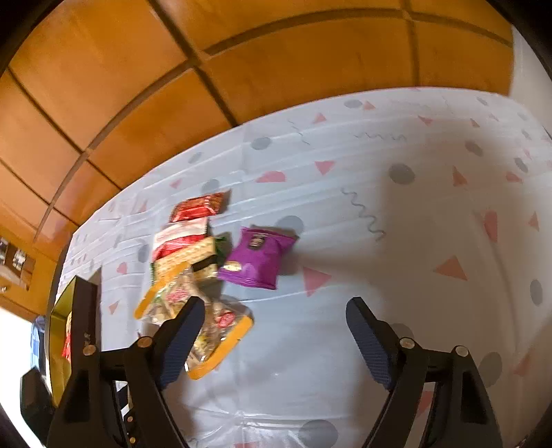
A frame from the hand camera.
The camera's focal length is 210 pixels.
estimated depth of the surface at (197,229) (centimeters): 23.7
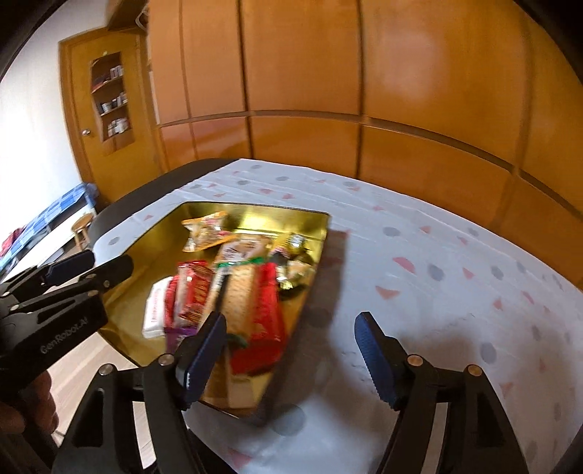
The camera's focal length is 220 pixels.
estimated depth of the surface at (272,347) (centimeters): 19.7
